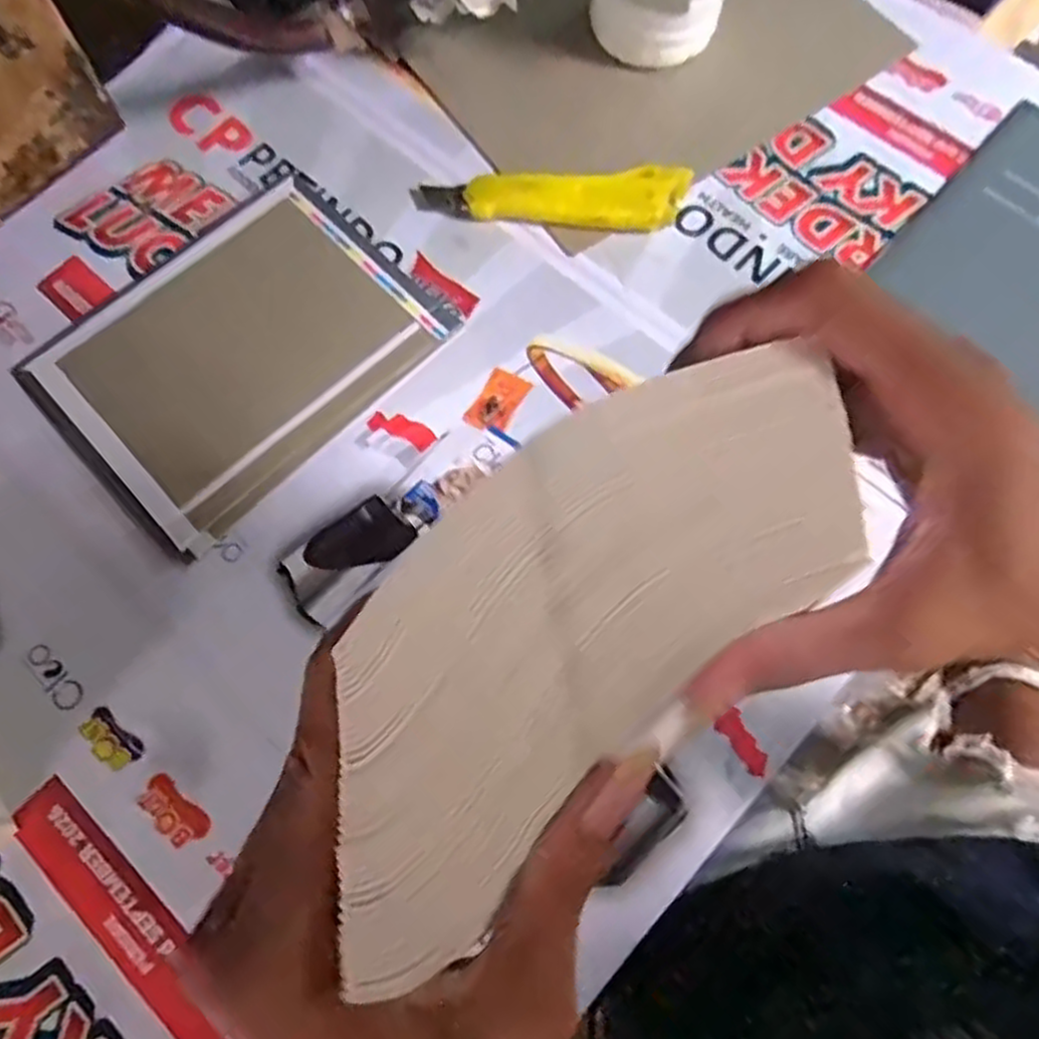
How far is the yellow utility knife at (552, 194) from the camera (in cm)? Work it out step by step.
Edge pixels: (412, 198), (685, 198)
Physical size across the line of sight ≈ 17.0 cm
Size in pixels = 685 - 412 = 273 px
Focal length ≈ 760 px
Distance = focal length × physical size / size in pixels = 760 × 17.0 / 273 = 47.3 cm
